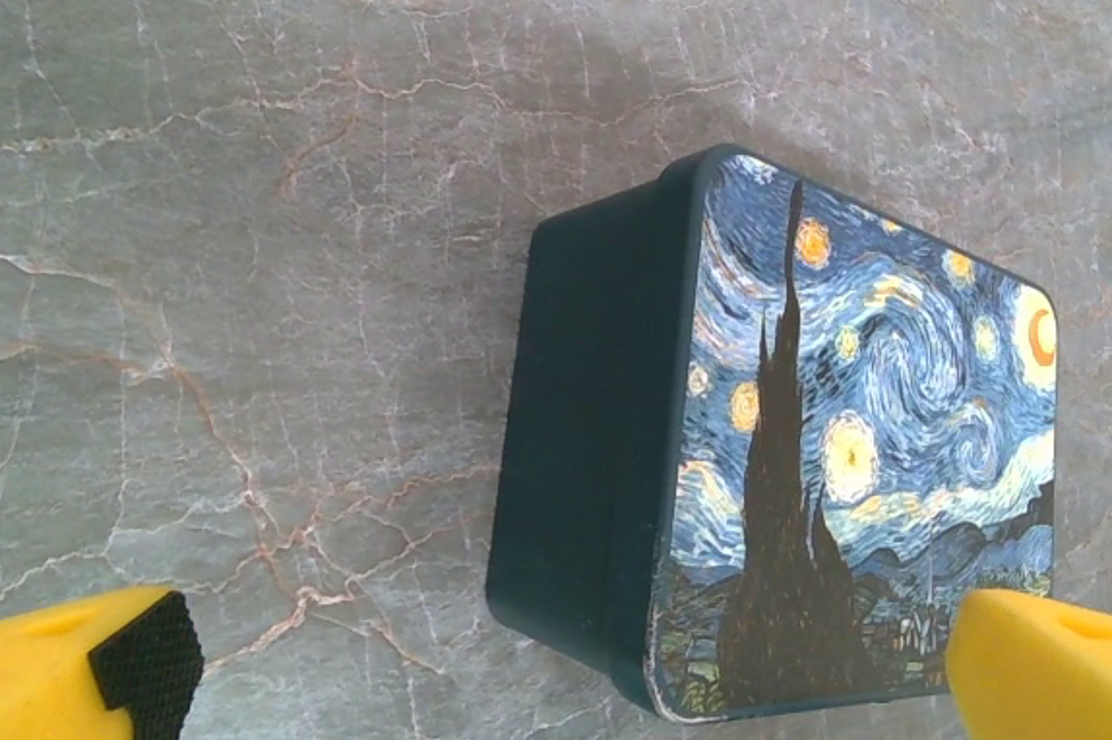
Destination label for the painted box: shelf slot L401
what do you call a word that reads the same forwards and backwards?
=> It's called a palindrome.
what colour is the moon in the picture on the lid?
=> The moon is orange-yellow.
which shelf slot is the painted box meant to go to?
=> It should go to shelf slot L401.
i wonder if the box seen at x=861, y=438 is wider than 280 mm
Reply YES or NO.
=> NO
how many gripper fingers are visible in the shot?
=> two fingers
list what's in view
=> box with painted lid, gripper fingers, veined stone-look surface
